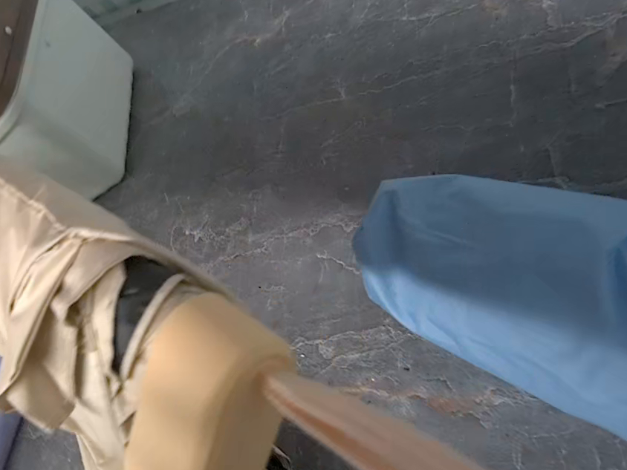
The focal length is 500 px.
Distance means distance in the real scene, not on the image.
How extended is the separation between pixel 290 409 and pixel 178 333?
28mm

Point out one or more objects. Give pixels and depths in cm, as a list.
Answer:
- bunched beige sleeve (43, 248): 12.4 cm
- handle (196, 417): 9.9 cm

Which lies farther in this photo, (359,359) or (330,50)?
(330,50)

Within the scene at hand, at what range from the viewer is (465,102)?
12.89 inches

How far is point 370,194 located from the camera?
0.333 metres

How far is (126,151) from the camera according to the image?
0.501 m

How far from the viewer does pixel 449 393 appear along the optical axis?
263 millimetres

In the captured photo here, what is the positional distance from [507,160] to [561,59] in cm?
5.3

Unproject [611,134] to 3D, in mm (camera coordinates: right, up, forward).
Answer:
(122, 39, 283)

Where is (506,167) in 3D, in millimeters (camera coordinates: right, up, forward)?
(88, 30, 299)

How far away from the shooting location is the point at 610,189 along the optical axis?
27.2cm

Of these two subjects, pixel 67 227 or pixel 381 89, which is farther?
pixel 381 89

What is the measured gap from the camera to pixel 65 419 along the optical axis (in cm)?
12.0

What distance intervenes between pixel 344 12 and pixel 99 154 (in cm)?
23.5

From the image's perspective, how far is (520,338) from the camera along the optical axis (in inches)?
8.73

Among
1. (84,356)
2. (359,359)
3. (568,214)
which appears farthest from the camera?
(359,359)

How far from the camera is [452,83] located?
337 mm

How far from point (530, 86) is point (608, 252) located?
0.126 metres
